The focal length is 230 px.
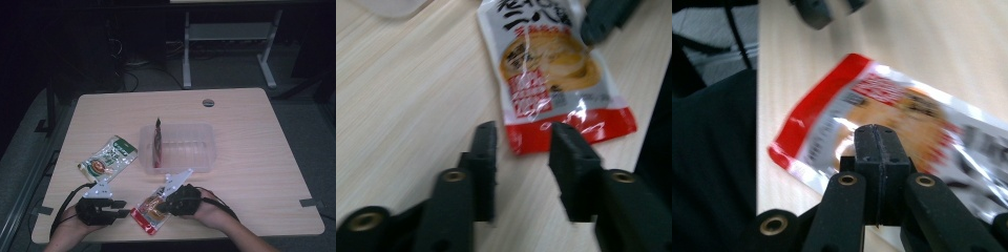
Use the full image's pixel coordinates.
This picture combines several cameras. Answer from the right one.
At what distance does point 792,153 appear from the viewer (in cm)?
14.0

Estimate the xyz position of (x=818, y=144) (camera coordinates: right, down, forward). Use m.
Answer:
(-0.013, 0.011, 0.139)

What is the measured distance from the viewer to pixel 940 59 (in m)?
0.17

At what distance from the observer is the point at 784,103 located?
0.17 meters

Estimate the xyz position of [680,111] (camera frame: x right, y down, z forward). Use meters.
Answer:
(-0.151, -0.013, 0.222)

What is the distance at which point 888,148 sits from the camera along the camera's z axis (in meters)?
0.08

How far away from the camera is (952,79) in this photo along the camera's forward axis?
15.6 centimetres

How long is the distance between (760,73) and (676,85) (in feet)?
0.78

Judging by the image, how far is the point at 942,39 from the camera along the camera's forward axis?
17.5 centimetres

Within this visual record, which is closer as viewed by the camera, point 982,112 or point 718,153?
point 982,112

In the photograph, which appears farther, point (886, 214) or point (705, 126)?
point (705, 126)

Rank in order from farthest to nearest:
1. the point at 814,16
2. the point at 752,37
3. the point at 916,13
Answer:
the point at 752,37, the point at 916,13, the point at 814,16

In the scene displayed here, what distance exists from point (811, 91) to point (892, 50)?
73mm

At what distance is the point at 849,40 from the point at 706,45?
1.17m

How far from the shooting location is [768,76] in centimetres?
18.0

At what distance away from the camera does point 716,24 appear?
1.20 metres

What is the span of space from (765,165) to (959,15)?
192mm

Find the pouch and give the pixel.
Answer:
(901,97)
